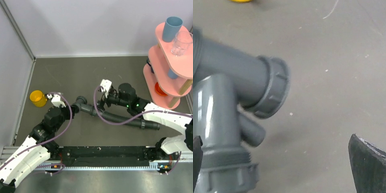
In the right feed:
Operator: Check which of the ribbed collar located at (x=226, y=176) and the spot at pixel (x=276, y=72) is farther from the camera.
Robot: The spot at pixel (x=276, y=72)
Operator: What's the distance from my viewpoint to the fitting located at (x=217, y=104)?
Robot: 0.195 meters
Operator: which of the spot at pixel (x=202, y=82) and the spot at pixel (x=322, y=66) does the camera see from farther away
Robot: The spot at pixel (x=322, y=66)
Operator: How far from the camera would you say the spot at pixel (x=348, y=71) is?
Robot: 0.434 meters
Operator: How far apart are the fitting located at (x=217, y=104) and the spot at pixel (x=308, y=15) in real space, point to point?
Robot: 0.351 meters
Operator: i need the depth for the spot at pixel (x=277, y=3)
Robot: 0.497 meters
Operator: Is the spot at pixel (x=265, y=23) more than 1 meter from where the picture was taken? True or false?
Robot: False
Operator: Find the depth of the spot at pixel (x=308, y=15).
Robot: 0.490 meters
